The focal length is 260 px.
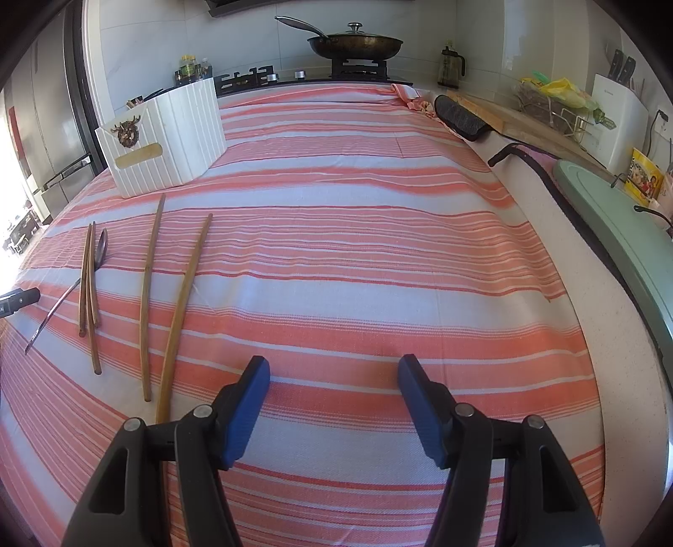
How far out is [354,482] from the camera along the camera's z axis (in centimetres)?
8.5

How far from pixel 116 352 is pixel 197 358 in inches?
2.73

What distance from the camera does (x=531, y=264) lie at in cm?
15.0

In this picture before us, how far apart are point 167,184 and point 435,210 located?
0.312 metres

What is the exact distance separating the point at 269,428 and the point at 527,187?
26.0 centimetres

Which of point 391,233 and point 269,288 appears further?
point 391,233

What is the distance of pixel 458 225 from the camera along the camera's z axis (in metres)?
0.182

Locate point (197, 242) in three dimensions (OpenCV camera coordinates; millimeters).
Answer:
(-108, -39, 186)

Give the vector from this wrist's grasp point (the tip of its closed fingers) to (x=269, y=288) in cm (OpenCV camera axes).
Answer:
(-3.9, -3.8, 2.4)

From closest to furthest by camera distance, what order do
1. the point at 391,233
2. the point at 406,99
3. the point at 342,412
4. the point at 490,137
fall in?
1. the point at 342,412
2. the point at 391,233
3. the point at 490,137
4. the point at 406,99

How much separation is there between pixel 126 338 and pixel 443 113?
54.8 cm

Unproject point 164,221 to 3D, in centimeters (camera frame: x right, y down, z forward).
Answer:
(-16.6, -6.9, 21.1)

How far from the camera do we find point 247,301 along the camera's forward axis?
0.482ft

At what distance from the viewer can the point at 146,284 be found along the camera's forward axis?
0.158 meters

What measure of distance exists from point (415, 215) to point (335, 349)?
128 millimetres

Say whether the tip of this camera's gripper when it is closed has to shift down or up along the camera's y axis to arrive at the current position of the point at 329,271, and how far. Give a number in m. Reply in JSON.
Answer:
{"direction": "up", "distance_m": 0.048}

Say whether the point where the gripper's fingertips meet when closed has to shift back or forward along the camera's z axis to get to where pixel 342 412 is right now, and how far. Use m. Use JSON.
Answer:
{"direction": "back", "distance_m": 0.023}

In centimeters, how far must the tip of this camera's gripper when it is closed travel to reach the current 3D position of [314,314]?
2.8

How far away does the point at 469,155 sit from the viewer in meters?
0.279

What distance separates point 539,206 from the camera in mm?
152

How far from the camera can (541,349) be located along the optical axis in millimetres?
107

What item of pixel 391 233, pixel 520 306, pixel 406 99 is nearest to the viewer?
pixel 520 306

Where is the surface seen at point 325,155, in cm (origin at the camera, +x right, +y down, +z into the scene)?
(-0.7, -15.6, 27.1)

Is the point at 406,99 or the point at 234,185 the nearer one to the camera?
the point at 234,185

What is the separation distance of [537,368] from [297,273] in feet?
0.504

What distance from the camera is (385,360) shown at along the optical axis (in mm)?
121

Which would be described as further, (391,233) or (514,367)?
(391,233)
